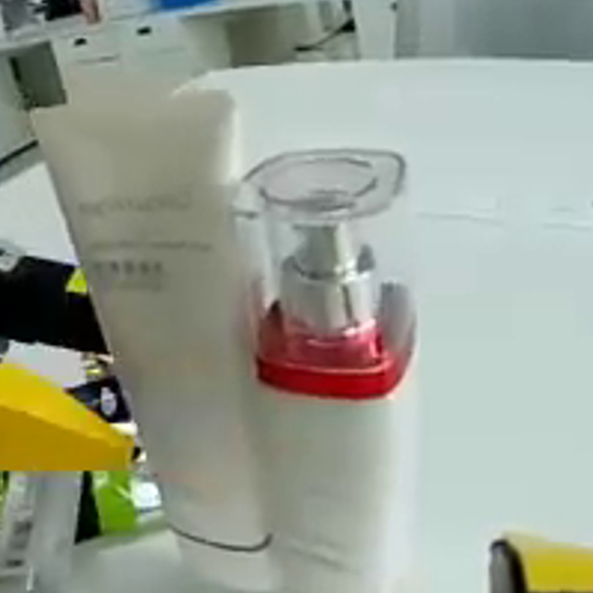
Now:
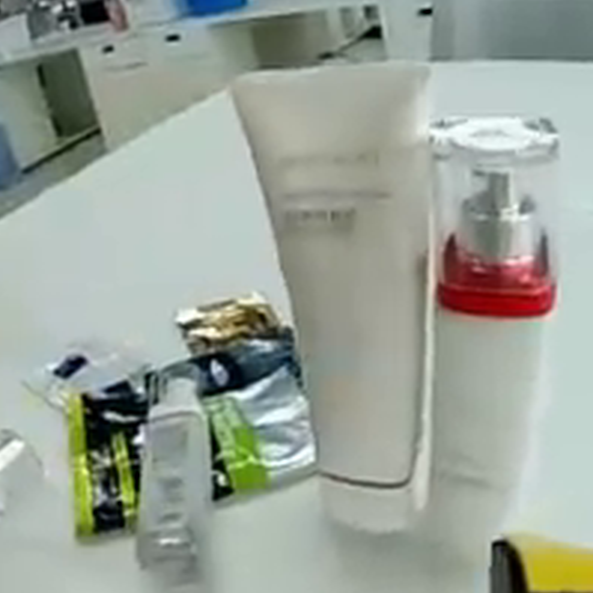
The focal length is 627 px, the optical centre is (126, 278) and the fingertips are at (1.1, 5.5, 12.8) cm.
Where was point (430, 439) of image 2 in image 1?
[273, 512]
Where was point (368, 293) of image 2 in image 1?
[187, 356]
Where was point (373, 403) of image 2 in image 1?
[210, 468]
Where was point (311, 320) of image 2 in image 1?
[133, 380]
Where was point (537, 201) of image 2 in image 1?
[377, 254]
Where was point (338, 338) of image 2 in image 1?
[161, 401]
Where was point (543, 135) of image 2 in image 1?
[385, 179]
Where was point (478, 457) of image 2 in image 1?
[325, 536]
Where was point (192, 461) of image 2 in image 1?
[50, 502]
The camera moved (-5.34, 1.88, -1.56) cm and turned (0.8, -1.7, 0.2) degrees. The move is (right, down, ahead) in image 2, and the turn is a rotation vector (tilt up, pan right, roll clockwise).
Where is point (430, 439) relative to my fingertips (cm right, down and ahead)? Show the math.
Same point in image 1: (273, 512)
Lens distortion: too large to triangulate
Depth ≈ 19.8 cm
Right of the camera ≈ 10.8 cm
Down from the camera ≈ 5.7 cm
Offset = (right, down, depth) - fingertips = (10.8, 5.7, 19.8) - (1.1, 5.5, 12.8) = (9.7, 0.2, 7.0) cm
If I closed now, would that point be between the fingertips? no
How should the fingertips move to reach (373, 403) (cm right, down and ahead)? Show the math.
Same point in image 1: (210, 468)
Lens distortion: too large to triangulate
Depth ≈ 20.3 cm
Right of the camera ≈ 8.6 cm
Down from the camera ≈ 4.4 cm
Offset = (right, down, depth) - fingertips = (8.6, 4.4, 20.3) - (1.1, 5.5, 12.8) = (7.5, -1.1, 7.5) cm
If I closed now, would that point be between the fingertips? no
